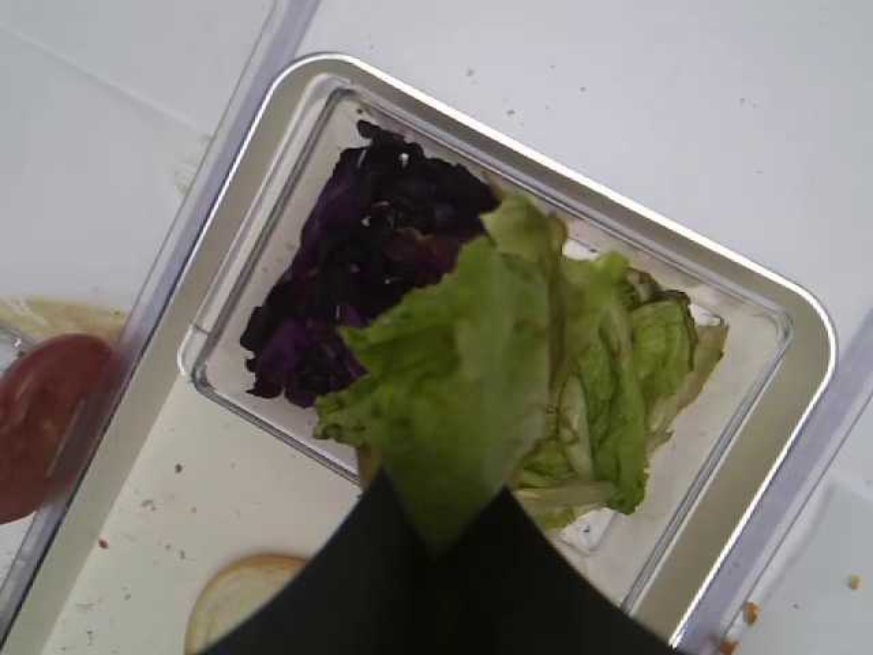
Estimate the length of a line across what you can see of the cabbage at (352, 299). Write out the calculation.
Real size ≈ 11.9 cm
Edge pixels: (295, 404), (431, 157)
Size in the image = sqrt((431 - 295)^2 + (404 - 157)^2) = 282 px
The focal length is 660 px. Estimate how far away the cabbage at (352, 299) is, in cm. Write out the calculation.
Distance = focal length * real size / size in the image = 660 * 11.9 / 282 = 27.9 cm
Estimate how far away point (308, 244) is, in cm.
28.0
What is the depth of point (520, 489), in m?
0.280
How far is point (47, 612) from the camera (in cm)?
32.3
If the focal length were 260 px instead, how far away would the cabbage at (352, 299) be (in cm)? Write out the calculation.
Distance = focal length * real size / size in the image = 260 * 11.9 / 282 = 11.0 cm
